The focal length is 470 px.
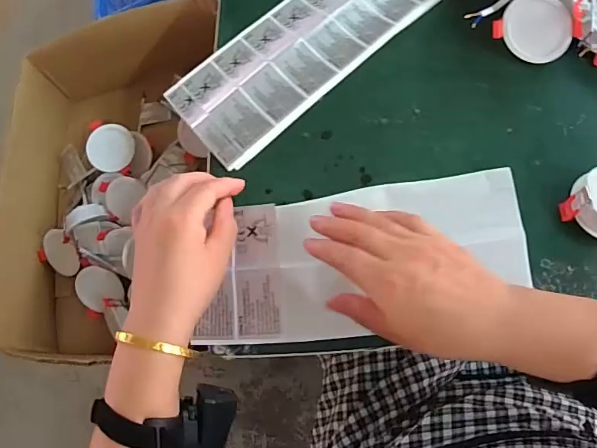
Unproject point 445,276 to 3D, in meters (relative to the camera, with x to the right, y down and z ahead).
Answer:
(0.092, 0.035, 0.287)

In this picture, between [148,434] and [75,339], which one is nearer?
[148,434]

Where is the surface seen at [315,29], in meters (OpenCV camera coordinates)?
(0.017, -0.206, 0.470)

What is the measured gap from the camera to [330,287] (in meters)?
0.393

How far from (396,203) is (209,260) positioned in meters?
0.165

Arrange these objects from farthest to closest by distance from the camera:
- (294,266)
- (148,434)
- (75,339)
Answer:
1. (75,339)
2. (294,266)
3. (148,434)

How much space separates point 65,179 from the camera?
70.0 cm

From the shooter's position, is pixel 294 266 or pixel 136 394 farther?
pixel 294 266

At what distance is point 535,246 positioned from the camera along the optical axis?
1.223 ft

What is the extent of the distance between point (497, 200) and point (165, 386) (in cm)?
30.6

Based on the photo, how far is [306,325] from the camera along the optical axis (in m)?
0.393

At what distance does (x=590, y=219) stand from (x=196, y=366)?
3.354 ft

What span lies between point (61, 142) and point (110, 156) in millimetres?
155

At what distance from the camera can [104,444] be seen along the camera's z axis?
0.941ft

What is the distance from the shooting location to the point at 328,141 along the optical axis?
17.22 inches

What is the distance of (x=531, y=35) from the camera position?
0.398m

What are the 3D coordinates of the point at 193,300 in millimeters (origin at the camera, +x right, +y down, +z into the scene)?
(-74, 55, 326)

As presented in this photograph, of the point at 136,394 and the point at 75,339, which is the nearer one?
the point at 136,394

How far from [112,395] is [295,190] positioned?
9.40 inches

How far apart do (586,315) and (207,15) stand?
59.7 cm

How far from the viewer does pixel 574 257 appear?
1.186 feet

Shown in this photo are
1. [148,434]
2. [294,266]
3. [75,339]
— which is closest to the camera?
[148,434]

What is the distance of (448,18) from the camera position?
1.485 feet
